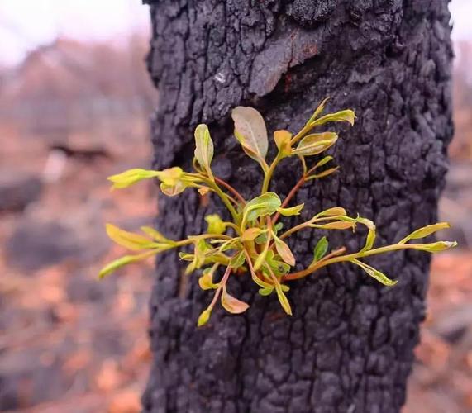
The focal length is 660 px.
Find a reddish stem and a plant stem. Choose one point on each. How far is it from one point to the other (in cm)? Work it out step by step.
Reddish stem: at (289, 197), depth ≈ 33.2 cm
Plant stem: at (350, 258), depth ≈ 30.8 cm
Offset across the image ≈ 3.9 cm
Depth offset = 33.2 - 30.8 = 2.4 cm
Straight-line distance = √(offset across the image² + depth offset²) = √(3.9² + 2.4²) = 4.6 cm
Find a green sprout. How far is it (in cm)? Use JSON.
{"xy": [259, 215], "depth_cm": 30.2}
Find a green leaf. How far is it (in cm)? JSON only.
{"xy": [250, 131], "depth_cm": 32.1}
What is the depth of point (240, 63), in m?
0.342
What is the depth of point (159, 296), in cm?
41.5
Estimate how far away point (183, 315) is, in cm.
39.8
